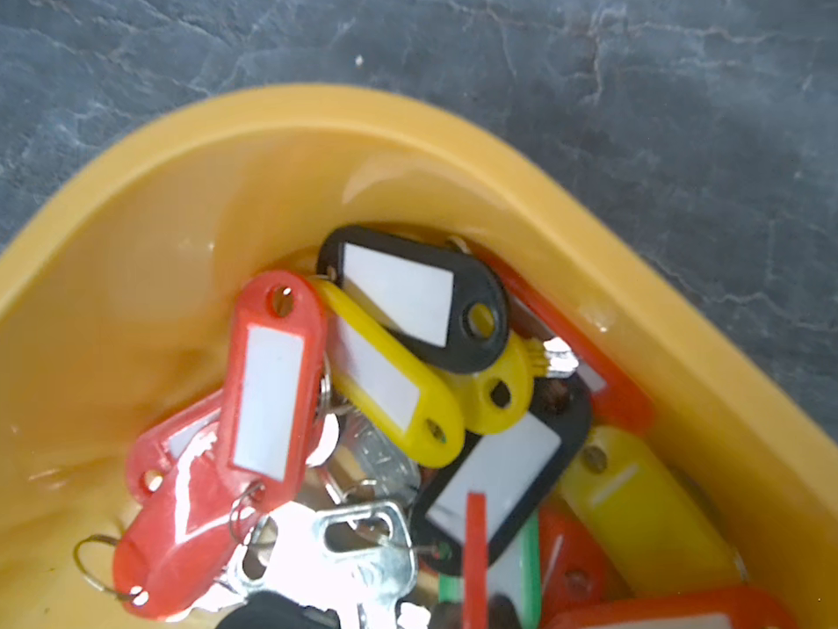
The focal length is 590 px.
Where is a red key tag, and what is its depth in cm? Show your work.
Location: (279, 331)
Edge pixels: (225, 384), (320, 397)
Span in the image = sqrt((320 - 225)**2 + (397 - 384)**2) = 96 px
True span ~ 2.1 cm
Distance = focal length * true span / span in the image = 590 * 2.1 / 96 = 12.9 cm
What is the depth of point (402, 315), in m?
0.12
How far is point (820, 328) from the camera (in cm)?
13.5
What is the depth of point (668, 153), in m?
0.14
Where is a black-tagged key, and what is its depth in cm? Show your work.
Location: (426, 291)
Edge pixels: (352, 226), (501, 352)
Span in the image = sqrt((501 - 352)**2 + (352 - 226)**2) = 195 px
True span ~ 4.0 cm
Distance = focal length * true span / span in the image = 590 * 4.0 / 195 = 12.1 cm
